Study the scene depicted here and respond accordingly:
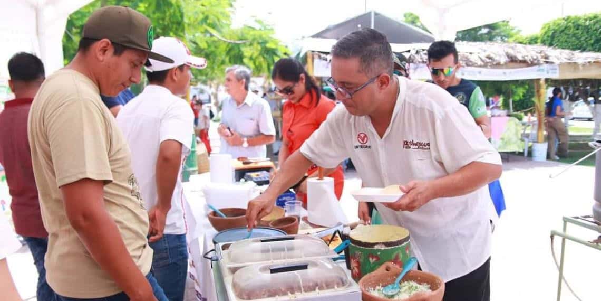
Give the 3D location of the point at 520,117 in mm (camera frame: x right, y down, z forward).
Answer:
(7126, -1069, 14133)

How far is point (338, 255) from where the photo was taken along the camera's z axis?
1307 mm

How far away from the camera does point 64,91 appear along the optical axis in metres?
1.14

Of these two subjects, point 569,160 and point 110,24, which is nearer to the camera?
point 110,24

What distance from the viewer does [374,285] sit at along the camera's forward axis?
1112mm

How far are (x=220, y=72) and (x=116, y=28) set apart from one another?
436 inches

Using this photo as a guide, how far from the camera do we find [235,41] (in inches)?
361

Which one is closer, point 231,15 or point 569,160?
point 231,15

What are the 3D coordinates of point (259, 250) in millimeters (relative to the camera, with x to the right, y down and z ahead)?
(-127, 308, 1341)

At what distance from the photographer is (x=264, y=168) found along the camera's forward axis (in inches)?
158

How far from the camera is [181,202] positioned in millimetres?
2180

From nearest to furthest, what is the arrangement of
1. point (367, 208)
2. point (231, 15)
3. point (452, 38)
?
point (367, 208) < point (452, 38) < point (231, 15)

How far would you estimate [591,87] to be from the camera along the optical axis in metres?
12.7

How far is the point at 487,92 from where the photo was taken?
14.1m

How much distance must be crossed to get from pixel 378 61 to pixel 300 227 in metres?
1.04

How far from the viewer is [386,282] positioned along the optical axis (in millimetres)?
1131

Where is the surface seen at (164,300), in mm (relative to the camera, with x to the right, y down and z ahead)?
(-481, 531, 1543)

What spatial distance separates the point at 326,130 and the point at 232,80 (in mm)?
2568

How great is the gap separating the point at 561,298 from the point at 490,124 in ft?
4.75

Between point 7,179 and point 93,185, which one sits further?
point 7,179

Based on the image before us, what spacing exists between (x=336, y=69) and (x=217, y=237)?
2.64ft

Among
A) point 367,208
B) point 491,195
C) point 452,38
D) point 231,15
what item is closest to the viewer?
point 367,208

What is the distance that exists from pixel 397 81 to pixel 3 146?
2.15 metres
